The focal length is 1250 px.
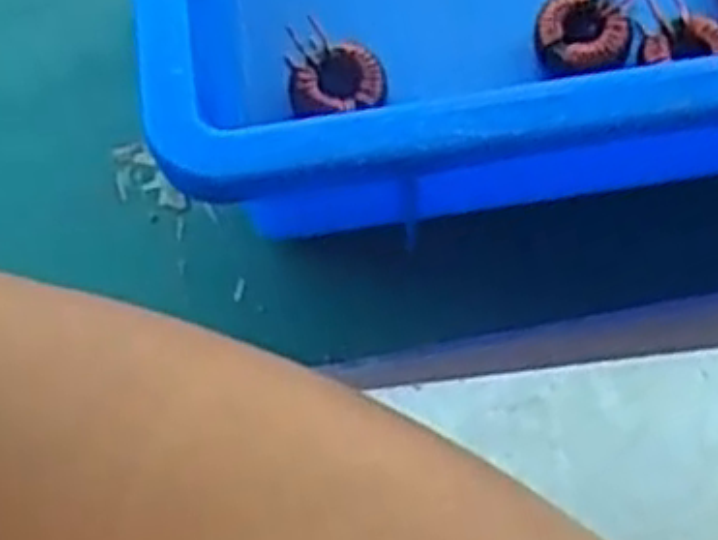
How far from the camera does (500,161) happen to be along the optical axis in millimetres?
289

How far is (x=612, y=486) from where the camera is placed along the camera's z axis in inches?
11.21

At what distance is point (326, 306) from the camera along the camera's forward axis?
35.3 centimetres

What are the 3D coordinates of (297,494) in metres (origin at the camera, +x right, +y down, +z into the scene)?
(-0.011, 0.040, 0.226)

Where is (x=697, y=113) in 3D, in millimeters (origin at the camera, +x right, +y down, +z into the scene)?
(77, -35, 281)

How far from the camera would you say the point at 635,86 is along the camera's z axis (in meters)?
0.277

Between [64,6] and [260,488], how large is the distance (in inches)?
8.61

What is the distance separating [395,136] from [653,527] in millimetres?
105

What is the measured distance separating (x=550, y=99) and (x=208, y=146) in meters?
0.078

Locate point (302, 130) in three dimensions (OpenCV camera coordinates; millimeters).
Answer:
(-13, -31, 281)

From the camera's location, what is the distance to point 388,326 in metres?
0.350

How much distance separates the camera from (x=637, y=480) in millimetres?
284

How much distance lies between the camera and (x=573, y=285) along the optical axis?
344 millimetres

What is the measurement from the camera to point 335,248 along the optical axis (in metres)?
0.352

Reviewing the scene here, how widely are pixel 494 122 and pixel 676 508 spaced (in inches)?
3.78

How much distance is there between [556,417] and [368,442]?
0.069 meters

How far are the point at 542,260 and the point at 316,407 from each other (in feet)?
0.411

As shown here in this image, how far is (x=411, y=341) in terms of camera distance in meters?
0.348
